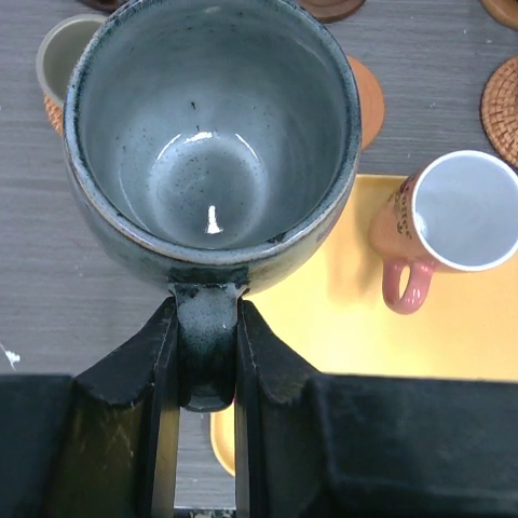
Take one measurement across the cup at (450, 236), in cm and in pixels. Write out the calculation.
True size ≈ 6.1 cm
Endpoints: (416, 174), (469, 271)
Apparent size = √((469 - 416)² + (271 - 174)²) = 111 px
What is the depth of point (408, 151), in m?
0.332
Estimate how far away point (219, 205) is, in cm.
14.8
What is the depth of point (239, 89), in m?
0.139
